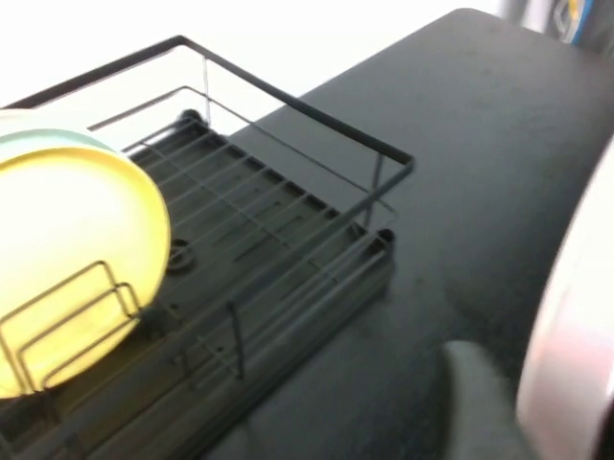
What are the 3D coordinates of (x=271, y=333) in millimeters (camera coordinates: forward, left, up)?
(503, 27, -83)

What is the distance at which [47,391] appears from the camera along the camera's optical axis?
1.471 feet

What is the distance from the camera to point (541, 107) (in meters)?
0.802

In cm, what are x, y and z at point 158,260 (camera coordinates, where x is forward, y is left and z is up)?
(49.4, 12.3, -1.9)

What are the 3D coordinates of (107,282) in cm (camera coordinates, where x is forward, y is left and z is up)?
(46.8, 15.7, -3.5)

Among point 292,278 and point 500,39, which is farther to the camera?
point 500,39

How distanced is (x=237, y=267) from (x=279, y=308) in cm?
6.8

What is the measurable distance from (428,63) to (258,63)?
29.4 centimetres

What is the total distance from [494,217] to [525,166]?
0.111m

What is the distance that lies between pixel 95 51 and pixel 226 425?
37.3 cm

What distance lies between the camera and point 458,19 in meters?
1.020

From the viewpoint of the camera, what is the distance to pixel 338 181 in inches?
26.68

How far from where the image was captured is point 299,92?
32.71 inches

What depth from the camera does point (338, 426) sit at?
449 millimetres

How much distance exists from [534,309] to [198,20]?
18.12 inches

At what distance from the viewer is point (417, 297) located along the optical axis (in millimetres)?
545

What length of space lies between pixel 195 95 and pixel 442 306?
14.35 inches

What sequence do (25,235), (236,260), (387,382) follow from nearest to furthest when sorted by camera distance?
(25,235) < (387,382) < (236,260)

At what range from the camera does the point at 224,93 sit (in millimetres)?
712

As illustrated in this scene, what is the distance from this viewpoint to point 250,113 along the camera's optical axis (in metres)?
0.753

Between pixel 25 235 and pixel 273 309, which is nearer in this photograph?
pixel 25 235

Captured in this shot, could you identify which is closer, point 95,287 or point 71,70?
point 95,287

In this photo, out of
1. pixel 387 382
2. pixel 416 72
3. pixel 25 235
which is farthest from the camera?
pixel 416 72
